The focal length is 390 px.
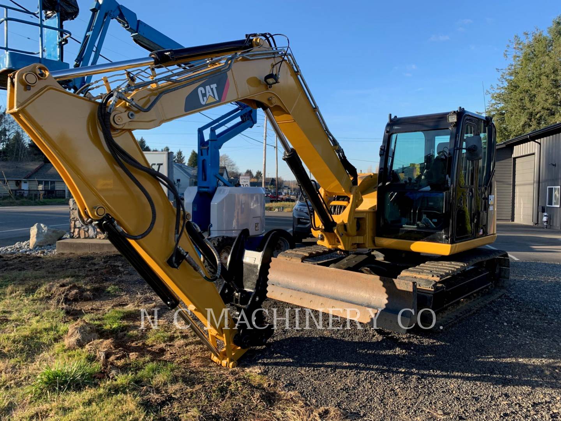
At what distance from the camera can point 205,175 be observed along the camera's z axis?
857 cm

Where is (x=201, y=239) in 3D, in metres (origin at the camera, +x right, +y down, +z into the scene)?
(-0.72, 0.27, 3.58)

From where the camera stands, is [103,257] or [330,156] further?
[103,257]

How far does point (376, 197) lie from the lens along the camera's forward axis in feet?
20.4

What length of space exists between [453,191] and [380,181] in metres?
1.08

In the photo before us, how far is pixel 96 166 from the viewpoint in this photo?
9.07 ft

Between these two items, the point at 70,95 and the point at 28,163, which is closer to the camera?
the point at 70,95

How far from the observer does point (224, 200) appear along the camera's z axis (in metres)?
8.17

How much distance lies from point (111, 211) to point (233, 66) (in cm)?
197

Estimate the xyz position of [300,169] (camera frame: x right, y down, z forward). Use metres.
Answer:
(0.27, -0.55, 5.17)

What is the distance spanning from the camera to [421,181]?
5.51 m

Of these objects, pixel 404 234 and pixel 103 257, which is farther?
pixel 103 257

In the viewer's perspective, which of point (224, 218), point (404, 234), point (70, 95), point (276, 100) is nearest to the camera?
point (70, 95)

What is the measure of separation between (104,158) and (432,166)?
4.29m

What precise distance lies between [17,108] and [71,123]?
1.06ft

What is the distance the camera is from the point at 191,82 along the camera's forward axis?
11.2 feet

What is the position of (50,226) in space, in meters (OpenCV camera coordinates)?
(-10.13, 0.71, 17.16)

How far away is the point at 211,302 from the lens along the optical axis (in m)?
3.64

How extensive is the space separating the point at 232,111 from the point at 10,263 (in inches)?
243

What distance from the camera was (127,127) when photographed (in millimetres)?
2947

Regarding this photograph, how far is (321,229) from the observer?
5.77m

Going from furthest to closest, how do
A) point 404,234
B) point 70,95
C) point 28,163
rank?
point 28,163 > point 404,234 > point 70,95

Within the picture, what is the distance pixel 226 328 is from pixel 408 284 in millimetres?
2063
